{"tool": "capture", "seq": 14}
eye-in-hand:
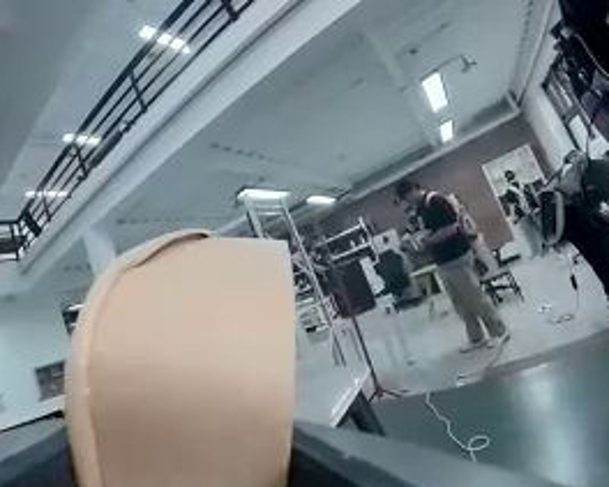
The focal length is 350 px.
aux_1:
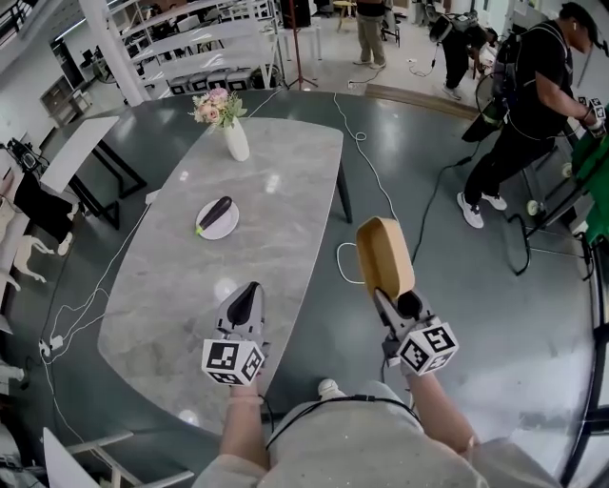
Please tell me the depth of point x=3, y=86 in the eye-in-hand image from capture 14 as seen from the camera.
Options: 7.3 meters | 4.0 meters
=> 4.0 meters
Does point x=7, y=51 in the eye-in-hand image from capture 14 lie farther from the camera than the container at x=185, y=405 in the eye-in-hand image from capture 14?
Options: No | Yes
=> Yes
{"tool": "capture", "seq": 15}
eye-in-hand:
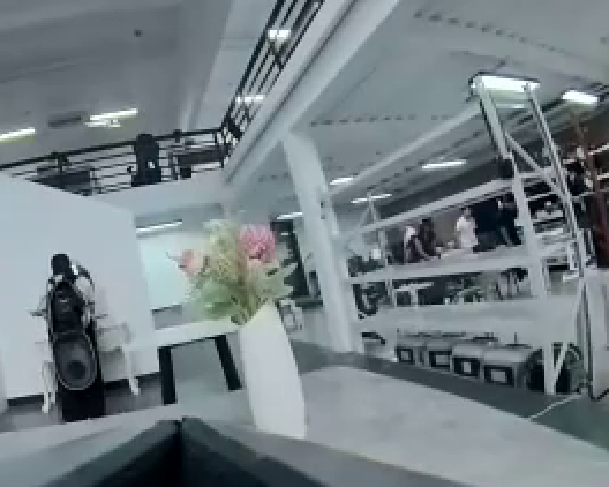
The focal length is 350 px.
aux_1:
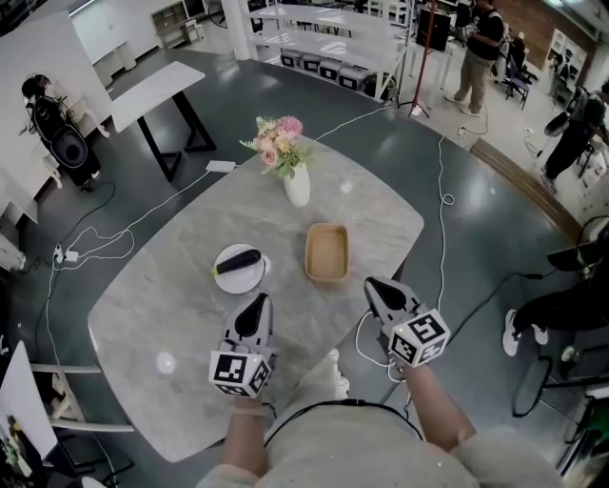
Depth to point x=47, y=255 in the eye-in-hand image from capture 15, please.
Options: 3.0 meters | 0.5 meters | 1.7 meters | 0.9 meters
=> 3.0 meters
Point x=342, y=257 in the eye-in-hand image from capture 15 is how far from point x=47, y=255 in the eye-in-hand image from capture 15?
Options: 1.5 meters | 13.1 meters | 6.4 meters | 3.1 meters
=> 3.1 meters
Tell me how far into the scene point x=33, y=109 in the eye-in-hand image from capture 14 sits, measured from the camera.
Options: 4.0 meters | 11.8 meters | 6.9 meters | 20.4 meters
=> 4.0 meters
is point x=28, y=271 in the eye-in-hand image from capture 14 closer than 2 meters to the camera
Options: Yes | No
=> No
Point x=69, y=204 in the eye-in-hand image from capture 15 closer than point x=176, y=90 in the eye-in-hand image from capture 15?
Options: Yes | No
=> Yes
